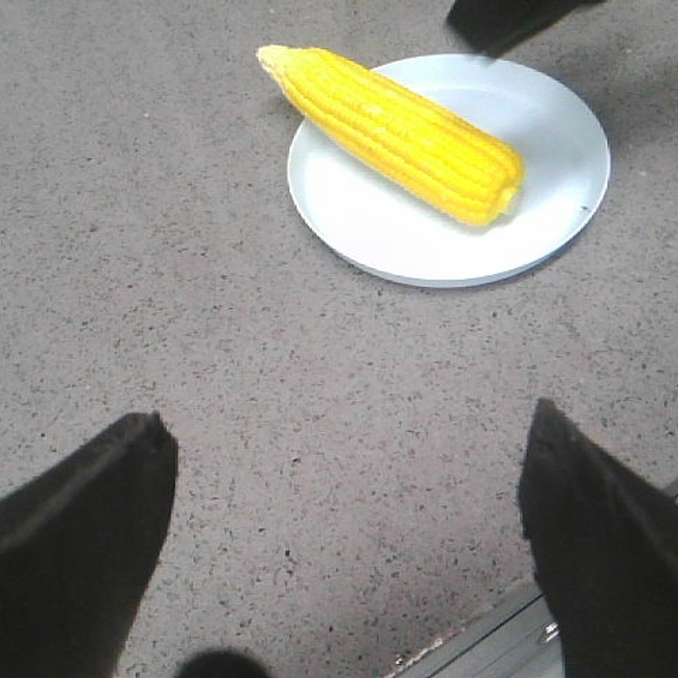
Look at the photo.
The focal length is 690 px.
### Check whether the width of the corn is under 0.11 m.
yep

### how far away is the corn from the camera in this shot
Roughly 0.372 m.

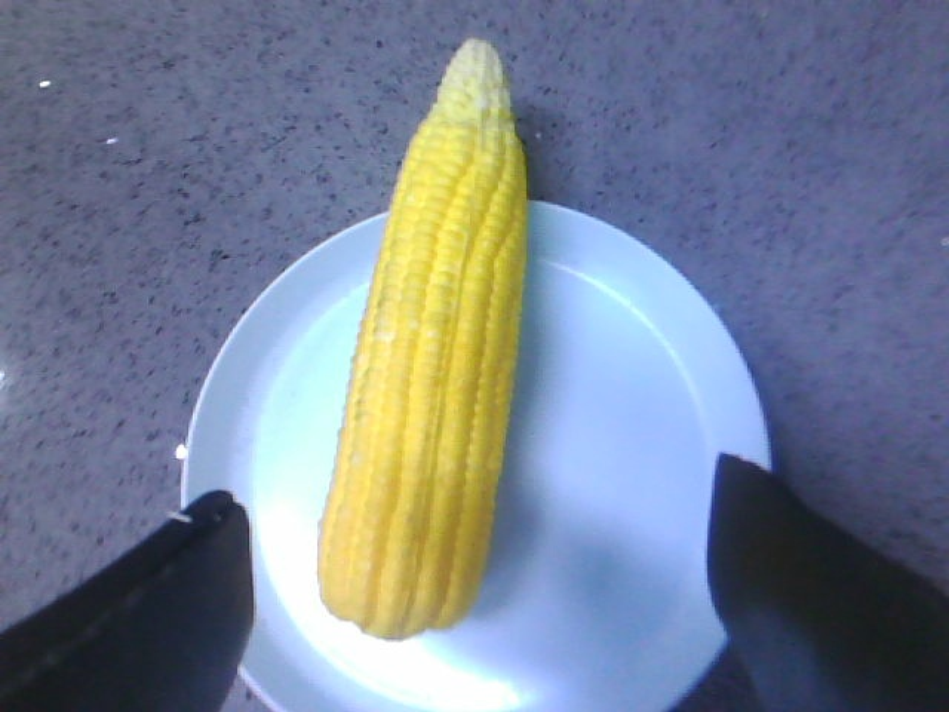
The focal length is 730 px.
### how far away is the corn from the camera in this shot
Roughly 0.198 m.

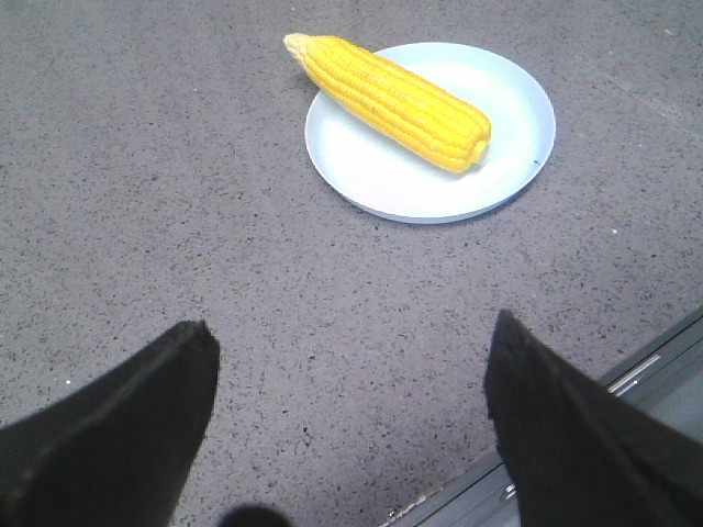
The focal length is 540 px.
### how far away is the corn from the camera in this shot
Roughly 0.370 m.

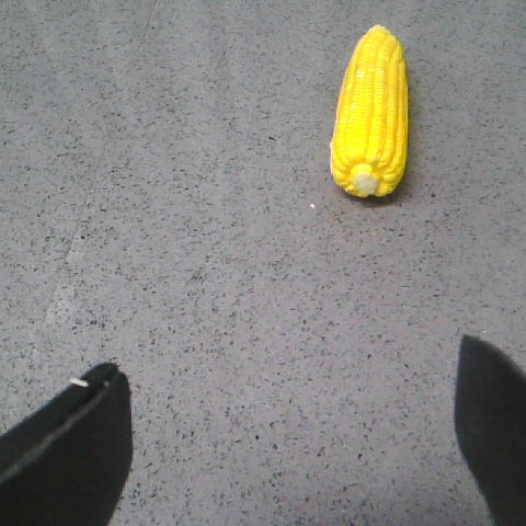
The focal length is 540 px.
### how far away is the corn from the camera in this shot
Roughly 0.338 m.

